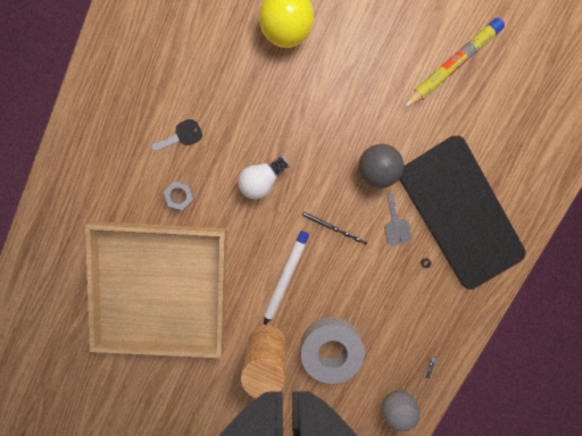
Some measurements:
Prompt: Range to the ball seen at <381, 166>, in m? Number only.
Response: 0.33

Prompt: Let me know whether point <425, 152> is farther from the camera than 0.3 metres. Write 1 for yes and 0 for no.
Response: 1

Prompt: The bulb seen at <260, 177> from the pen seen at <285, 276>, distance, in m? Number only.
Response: 0.11

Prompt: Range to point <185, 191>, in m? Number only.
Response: 0.36

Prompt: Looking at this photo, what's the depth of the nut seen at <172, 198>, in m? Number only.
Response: 0.37

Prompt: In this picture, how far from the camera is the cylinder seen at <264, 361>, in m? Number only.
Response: 0.34

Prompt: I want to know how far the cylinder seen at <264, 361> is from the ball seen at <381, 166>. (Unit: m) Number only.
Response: 0.21

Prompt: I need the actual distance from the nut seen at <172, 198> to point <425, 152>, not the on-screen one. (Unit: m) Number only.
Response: 0.26

